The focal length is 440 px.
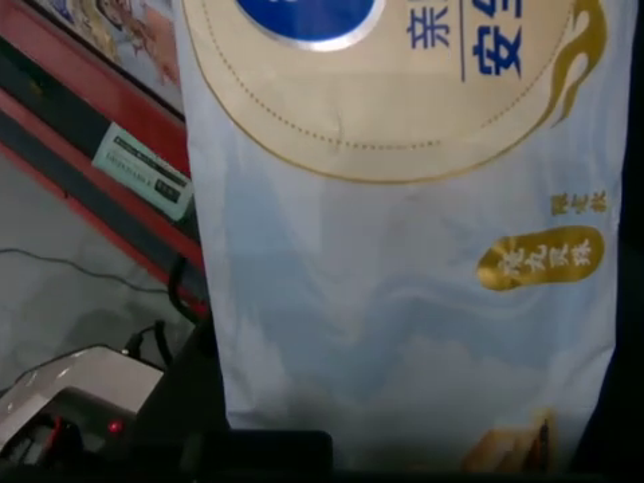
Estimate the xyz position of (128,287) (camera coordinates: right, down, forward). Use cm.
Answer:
(-52.9, 12.7, 126.3)

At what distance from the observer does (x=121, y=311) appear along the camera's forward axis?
1263mm

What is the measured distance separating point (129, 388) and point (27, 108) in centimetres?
57.7

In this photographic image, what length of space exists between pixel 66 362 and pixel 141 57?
917 millimetres

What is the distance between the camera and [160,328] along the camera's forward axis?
124.0 centimetres

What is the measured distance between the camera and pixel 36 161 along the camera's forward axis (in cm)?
121.2

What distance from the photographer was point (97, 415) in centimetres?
97.7

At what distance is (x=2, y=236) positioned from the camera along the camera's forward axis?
133.7 centimetres

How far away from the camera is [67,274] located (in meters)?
1.294

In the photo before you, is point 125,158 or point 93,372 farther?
point 93,372

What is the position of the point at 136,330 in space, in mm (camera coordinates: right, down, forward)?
(-505, 244, 1256)

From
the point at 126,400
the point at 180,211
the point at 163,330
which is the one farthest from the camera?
the point at 163,330

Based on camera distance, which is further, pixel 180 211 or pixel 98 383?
pixel 98 383

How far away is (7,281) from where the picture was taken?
1313 millimetres

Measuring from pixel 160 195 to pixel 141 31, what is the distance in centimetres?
48.2

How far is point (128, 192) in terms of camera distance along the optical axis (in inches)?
29.01

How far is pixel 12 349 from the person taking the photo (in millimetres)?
1283

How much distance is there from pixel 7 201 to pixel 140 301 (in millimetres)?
503

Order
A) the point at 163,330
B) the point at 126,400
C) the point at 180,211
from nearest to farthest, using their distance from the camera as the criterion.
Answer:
the point at 180,211 → the point at 126,400 → the point at 163,330

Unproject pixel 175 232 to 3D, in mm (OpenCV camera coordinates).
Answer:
(-234, -14, 734)

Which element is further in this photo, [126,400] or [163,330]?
[163,330]

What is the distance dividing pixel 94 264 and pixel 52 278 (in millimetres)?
125

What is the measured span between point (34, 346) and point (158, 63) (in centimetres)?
128.1
